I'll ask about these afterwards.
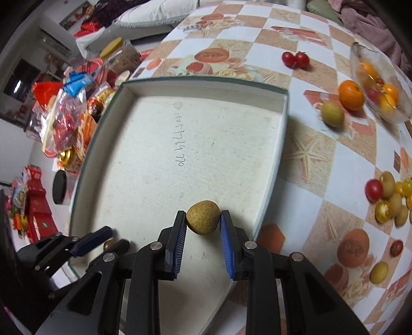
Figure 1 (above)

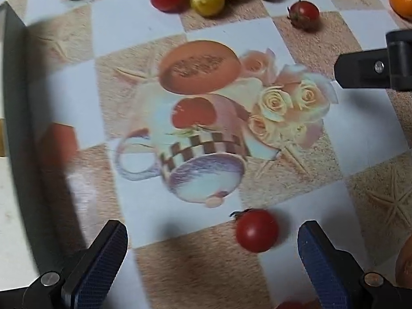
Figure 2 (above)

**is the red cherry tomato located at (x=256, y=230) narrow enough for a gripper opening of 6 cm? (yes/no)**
yes

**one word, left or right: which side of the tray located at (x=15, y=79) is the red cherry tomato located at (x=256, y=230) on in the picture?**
right

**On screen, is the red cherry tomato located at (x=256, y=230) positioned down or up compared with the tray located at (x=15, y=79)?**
down

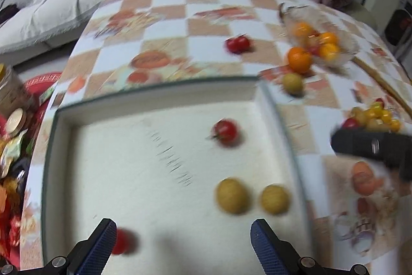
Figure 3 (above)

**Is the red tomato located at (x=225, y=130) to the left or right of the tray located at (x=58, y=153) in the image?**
right

